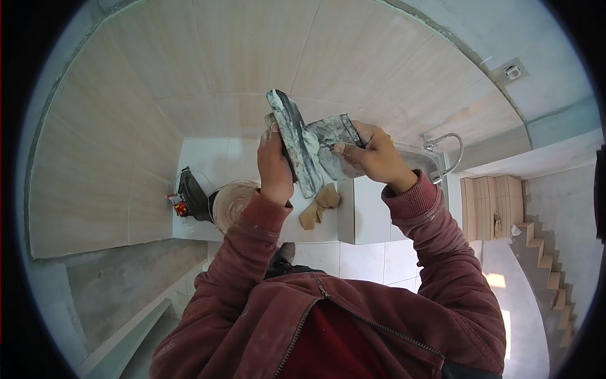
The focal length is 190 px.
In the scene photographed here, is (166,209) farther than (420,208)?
Yes

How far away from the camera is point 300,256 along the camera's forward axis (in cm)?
162.0

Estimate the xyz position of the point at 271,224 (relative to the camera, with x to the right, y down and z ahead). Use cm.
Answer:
(-5.9, 4.5, 27.5)

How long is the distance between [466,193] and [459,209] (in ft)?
3.881

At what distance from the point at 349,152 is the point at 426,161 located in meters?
1.039

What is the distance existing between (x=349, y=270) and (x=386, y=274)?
19.05 inches

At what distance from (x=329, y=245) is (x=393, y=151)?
150.8cm

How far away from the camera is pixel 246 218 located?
262 millimetres

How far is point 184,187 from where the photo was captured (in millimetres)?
741

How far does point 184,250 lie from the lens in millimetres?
896

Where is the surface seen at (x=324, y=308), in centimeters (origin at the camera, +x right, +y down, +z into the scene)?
(1.6, 15.8, 23.5)

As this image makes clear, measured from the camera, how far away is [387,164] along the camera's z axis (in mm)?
236

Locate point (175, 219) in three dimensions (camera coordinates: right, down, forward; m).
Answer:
(-0.661, 0.125, 0.762)

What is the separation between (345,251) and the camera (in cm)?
173.2

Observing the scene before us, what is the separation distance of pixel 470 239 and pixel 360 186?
2.054m

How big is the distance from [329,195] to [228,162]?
517 millimetres

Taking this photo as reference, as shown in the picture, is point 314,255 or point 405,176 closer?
point 405,176

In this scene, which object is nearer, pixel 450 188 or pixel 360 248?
pixel 450 188

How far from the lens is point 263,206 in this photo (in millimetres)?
265

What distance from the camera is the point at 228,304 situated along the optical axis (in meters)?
0.213

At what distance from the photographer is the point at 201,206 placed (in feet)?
2.437

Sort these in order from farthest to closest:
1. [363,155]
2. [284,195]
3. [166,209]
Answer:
[166,209] > [284,195] > [363,155]

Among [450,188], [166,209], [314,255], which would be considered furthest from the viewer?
[314,255]
